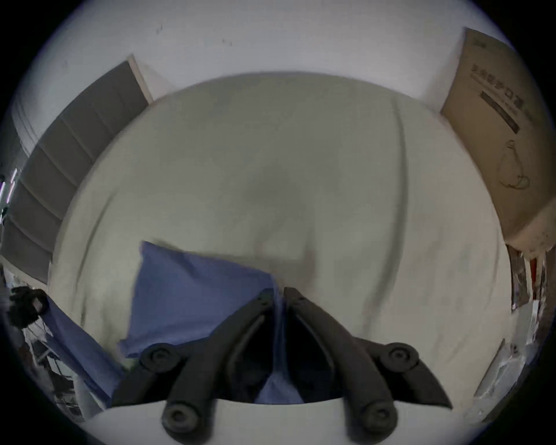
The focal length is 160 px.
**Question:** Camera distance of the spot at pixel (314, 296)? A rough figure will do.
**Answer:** Approx. 15 centimetres

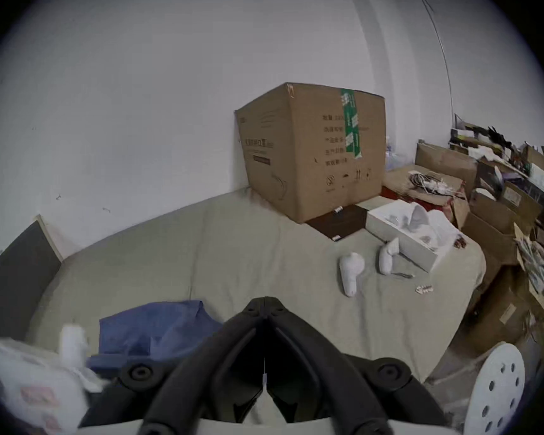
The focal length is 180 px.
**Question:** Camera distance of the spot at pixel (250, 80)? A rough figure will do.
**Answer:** Approx. 88 centimetres

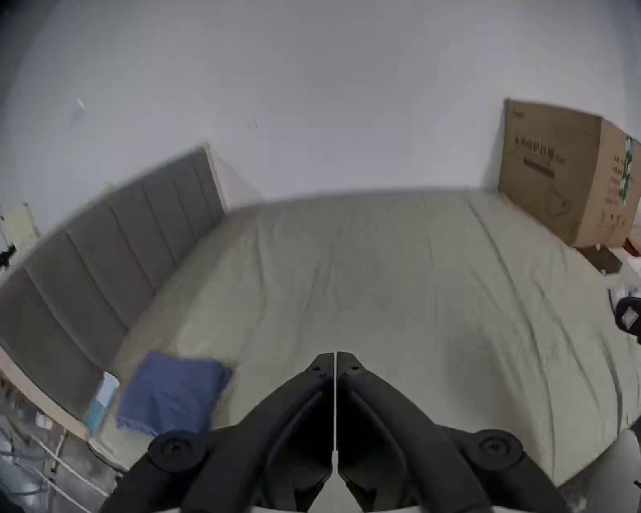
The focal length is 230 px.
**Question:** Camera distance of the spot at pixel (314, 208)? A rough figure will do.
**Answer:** Approx. 101 centimetres

